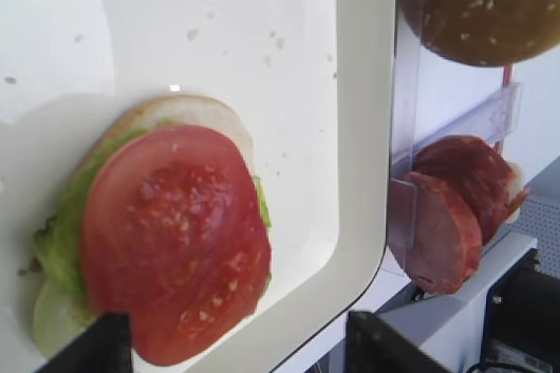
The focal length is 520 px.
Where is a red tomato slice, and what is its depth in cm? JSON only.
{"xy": [176, 254], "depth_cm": 15.2}
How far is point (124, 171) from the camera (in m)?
0.14
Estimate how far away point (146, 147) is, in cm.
14.6
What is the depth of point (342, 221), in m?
0.28
